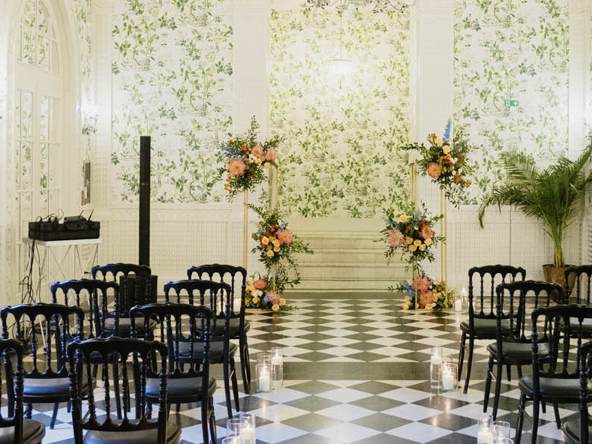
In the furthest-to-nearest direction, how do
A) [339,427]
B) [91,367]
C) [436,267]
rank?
1. [436,267]
2. [339,427]
3. [91,367]

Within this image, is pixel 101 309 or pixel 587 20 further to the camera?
pixel 587 20

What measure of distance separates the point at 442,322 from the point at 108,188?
13.9 feet

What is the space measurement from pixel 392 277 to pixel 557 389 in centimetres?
730

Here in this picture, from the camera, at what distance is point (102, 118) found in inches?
423

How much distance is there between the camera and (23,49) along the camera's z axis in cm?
876

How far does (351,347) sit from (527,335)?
158cm

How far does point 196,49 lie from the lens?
10.7 meters

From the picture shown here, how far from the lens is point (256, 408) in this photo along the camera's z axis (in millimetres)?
5996

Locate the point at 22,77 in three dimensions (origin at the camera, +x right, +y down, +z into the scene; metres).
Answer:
(-2.56, -1.37, 8.73)

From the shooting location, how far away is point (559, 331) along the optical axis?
514 centimetres

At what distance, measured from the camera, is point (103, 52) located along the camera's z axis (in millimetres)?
10754

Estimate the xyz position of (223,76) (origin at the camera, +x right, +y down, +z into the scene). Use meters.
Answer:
(-0.85, -1.73, 10.74)

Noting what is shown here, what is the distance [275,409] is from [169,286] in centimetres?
104

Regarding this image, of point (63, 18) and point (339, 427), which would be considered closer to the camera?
point (339, 427)

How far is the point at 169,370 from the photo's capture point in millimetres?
5210

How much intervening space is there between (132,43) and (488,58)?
13.8ft

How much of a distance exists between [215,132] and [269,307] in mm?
2264

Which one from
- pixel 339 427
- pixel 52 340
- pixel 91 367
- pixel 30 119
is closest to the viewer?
pixel 91 367

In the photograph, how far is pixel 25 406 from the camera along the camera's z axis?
5.09 meters

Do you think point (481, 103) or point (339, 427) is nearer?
point (339, 427)

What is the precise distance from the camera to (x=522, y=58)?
413 inches

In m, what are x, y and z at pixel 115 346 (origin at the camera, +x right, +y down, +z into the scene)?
(-0.70, 0.48, 3.71)
